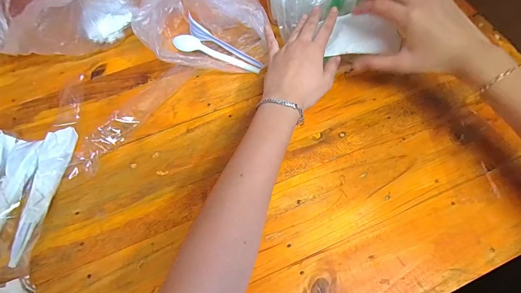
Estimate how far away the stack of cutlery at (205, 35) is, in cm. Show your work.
Endpoints: (189, 18), (262, 67)
Actual span ≈ 12.9 cm
Apparent span = sqrt((262 - 189)^2 + (67 - 18)^2) = 88 px
Focal length ≈ 300 px
Depth = focal length * actual span / apparent span = 300 * 12.9 / 88 = 44.0 cm
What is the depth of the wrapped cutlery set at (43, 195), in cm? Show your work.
Endpoints: (63, 128), (16, 266)
Actual span ≈ 16.6 cm
Apparent span = sqrt((63 - 16)^2 + (266 - 128)^2) = 146 px
Depth = focal length * actual span / apparent span = 300 * 16.6 / 146 = 34.1 cm
